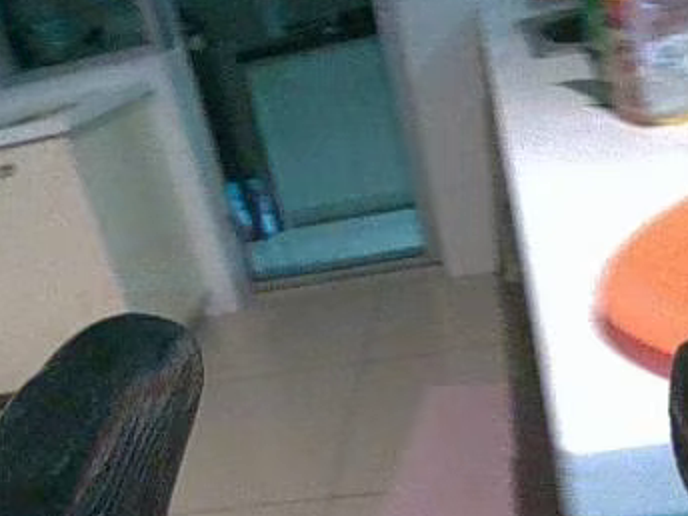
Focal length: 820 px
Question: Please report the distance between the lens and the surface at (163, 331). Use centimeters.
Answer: Around 9.3 centimeters.

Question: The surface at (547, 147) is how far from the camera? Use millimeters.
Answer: About 673 millimeters from the camera.

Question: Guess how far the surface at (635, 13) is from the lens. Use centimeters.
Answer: Maybe 62.0 centimeters.

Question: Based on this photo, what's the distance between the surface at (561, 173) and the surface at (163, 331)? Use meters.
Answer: Approximately 0.536 meters.

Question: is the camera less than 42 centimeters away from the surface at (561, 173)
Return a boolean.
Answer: False

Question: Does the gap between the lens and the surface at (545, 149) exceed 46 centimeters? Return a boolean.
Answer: True

